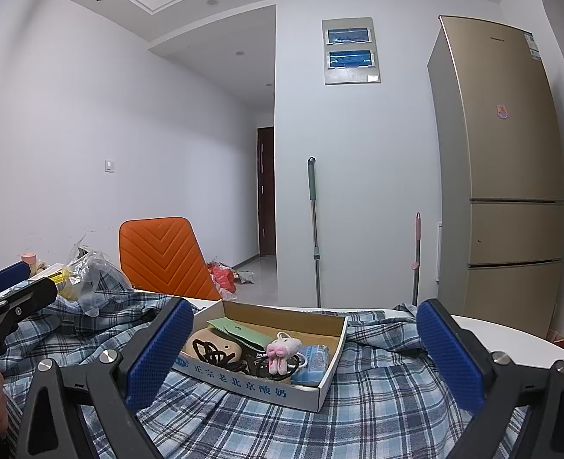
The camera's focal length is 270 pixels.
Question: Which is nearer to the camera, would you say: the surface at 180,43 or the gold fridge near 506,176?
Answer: the gold fridge near 506,176

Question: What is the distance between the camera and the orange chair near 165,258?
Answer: ~1.02 meters

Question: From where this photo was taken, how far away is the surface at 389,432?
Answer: ~0.19 meters

